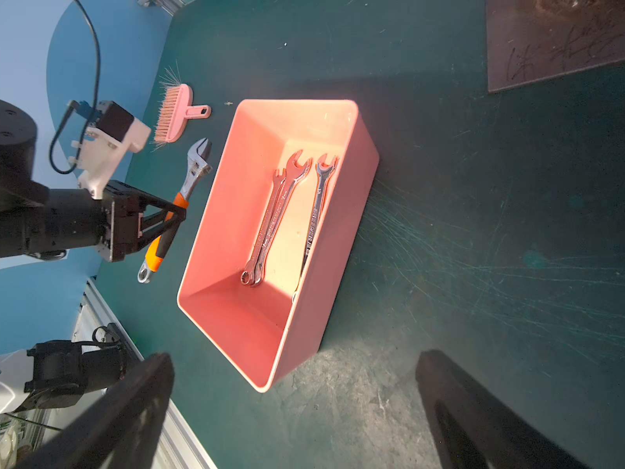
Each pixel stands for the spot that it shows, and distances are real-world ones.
point (123, 401) to point (81, 298) straight line = 82.6 cm.
point (531, 398) vs point (123, 401) farther = Point (531, 398).
estimated depth of point (252, 147) = 31.4 cm.
viewer distance to point (499, 238) = 22.2 cm.
larger camera distance point (183, 453) or point (81, 298) = Point (81, 298).
measured depth of point (287, 128) = 31.5 cm.
3D distance between point (499, 238) and point (183, 453) = 45.9 cm.
point-to-point distance point (531, 398)–point (287, 128) = 31.0 cm.
